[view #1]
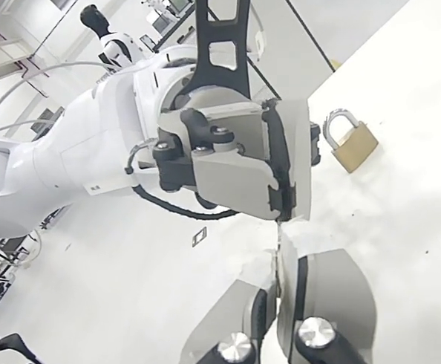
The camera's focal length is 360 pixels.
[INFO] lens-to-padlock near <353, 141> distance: 0.37 m
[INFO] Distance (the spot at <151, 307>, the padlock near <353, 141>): 2.33 m
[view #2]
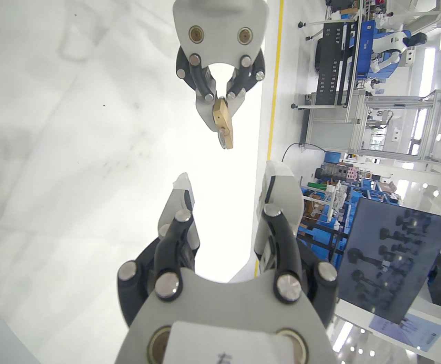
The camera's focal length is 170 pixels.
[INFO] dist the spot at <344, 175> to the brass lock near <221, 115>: 6.02 m
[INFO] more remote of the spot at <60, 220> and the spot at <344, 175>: the spot at <344, 175>
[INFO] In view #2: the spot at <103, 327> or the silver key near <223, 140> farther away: the spot at <103, 327>
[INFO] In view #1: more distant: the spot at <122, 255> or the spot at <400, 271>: the spot at <122, 255>
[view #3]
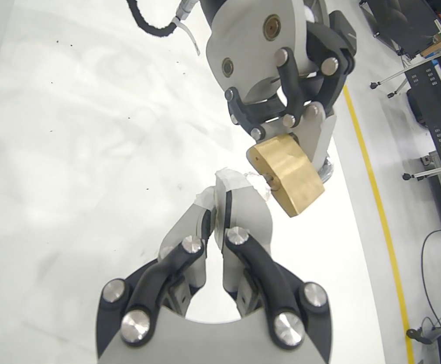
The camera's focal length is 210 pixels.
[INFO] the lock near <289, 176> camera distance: 0.13 m
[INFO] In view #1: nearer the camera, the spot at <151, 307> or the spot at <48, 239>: the spot at <151, 307>
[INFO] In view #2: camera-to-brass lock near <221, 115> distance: 0.17 m
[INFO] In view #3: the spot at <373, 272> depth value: 1.56 m
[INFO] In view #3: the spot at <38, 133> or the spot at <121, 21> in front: the spot at <38, 133>
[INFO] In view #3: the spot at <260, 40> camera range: 0.12 m
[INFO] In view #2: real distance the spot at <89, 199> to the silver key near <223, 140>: 0.21 m
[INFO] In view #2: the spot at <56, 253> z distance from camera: 0.21 m
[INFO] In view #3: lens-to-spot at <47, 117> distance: 0.24 m
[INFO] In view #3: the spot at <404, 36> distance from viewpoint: 3.09 m
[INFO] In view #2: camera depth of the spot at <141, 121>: 0.26 m
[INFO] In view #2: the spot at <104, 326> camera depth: 0.28 m
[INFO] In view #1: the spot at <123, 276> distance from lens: 3.12 m
